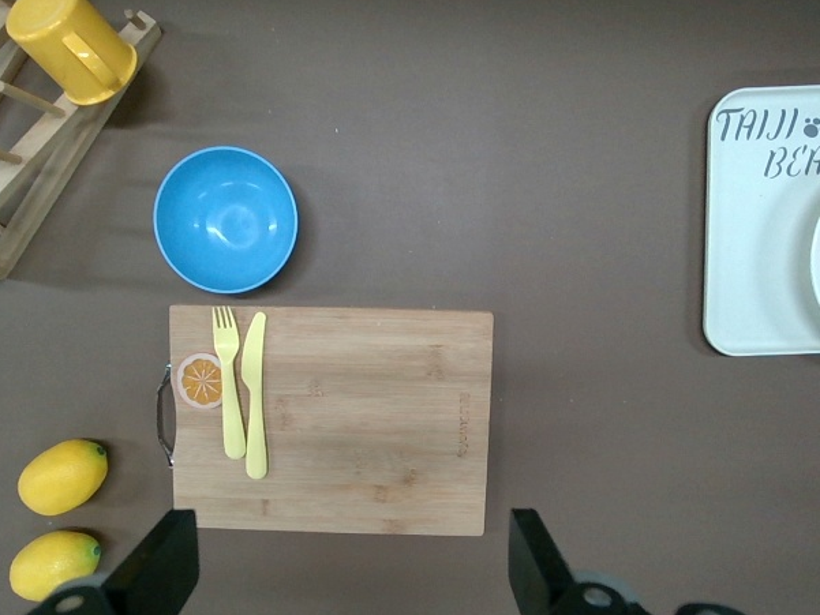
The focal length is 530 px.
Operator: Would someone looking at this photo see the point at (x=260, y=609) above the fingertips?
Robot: No.
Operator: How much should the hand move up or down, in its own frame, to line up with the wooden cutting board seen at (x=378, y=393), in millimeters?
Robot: 46 down
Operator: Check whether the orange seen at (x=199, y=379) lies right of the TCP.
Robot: No.
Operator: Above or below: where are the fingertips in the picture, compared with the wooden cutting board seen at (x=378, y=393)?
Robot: Below.
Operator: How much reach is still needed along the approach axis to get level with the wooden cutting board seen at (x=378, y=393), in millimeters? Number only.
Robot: 379
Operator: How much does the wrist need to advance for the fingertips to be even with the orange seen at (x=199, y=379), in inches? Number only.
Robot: 14.9
